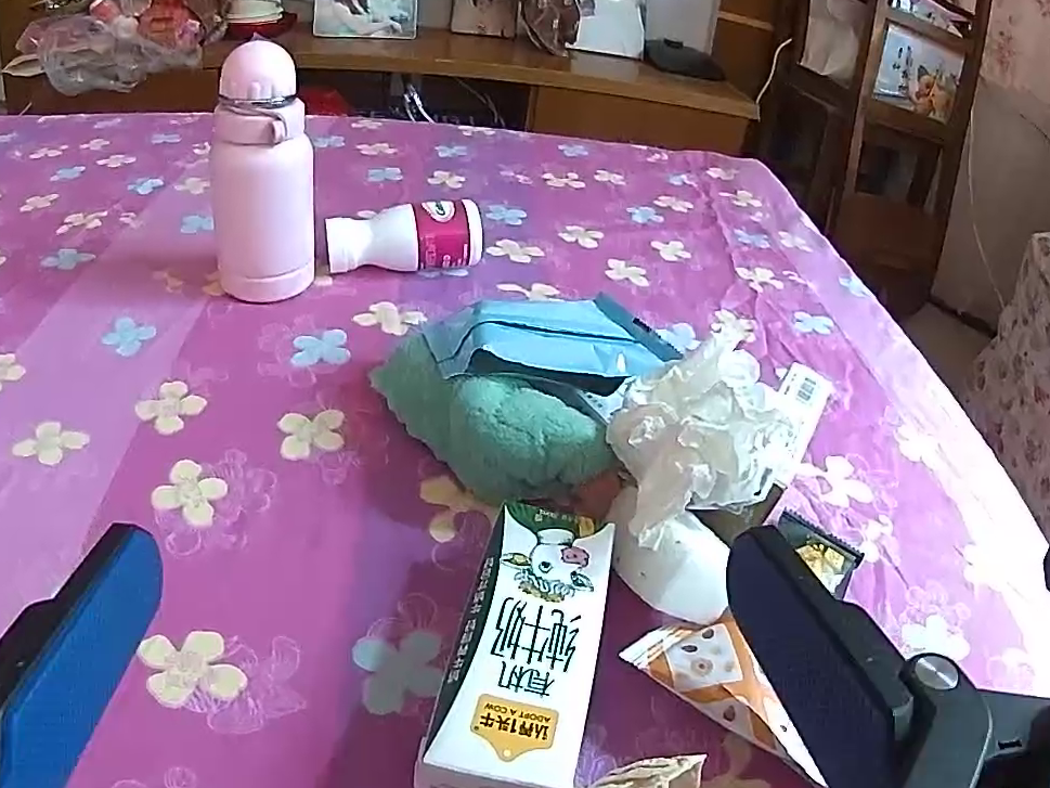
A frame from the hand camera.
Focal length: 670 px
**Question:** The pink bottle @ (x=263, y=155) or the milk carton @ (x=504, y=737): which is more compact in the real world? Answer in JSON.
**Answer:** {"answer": "milk carton"}

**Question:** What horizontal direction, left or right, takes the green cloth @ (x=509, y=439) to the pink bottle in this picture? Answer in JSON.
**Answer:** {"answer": "left"}

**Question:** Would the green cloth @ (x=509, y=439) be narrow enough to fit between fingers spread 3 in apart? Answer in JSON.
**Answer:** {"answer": true}

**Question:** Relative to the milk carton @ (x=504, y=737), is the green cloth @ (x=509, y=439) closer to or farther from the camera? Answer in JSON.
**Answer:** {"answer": "farther"}

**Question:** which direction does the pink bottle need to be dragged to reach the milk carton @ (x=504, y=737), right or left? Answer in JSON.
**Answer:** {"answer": "right"}

